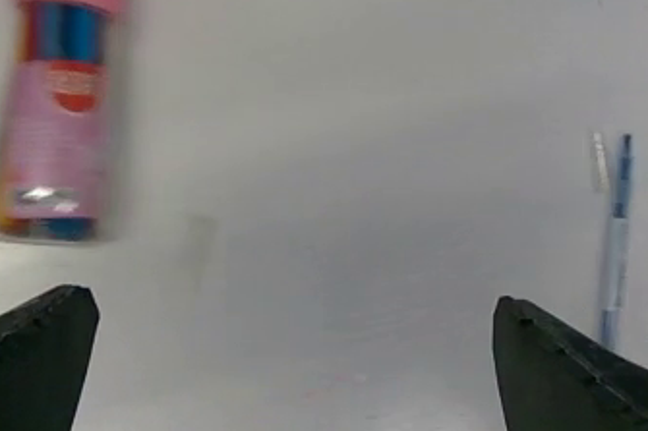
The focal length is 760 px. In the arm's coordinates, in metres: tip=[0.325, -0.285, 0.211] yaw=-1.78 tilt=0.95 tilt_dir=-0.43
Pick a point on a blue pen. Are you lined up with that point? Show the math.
Blue pen: pixel (618, 229)
Where the gripper would land if it went straight down: (178, 278)
Gap right in the image ≈ 0.227 m
Gap up in the image ≈ 0.026 m
Image right, in the arm's axes = (cos(yaw), sin(yaw)) = (cos(-1.78), sin(-1.78)) = (-0.208, -0.978)
Image up, in the arm's axes = (-sin(yaw), cos(yaw)) = (0.978, -0.208)
Move = gap right × image right + gap up × image up = 0.227 × (-0.208, -0.978) + 0.026 × (0.978, -0.208) = (-0.022, -0.227) m
New position = tip + move = (0.325, -0.285) + (-0.022, -0.227) = (0.303, -0.512) m
Length of the move = √((-0.022)² + (-0.227)²) = 0.228 m
Lined up (within 0.02 m)? 0.228 ≥ 0.02, so no
